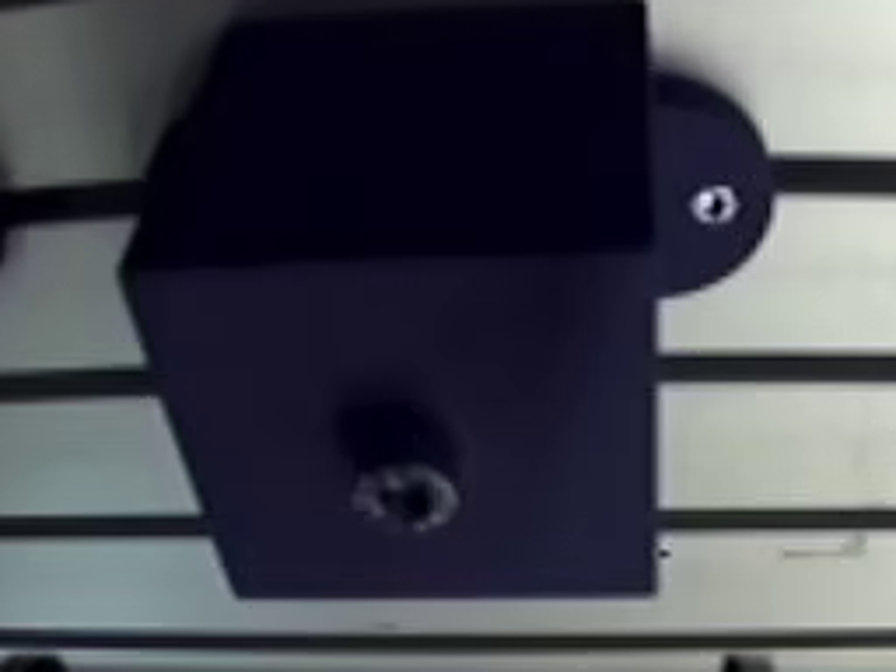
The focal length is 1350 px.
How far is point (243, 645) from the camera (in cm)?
36.4
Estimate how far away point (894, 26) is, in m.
0.218
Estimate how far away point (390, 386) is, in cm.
18.9
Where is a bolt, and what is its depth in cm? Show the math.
Position in the image: (404, 495)
Edge pixels: (351, 498), (460, 498)
Apparent size = 460 - 351 = 109 px
True size: about 1.6 cm
Distance from the camera = focal length * true size / apparent size = 1350 * 1.6 / 109 = 19.8 cm
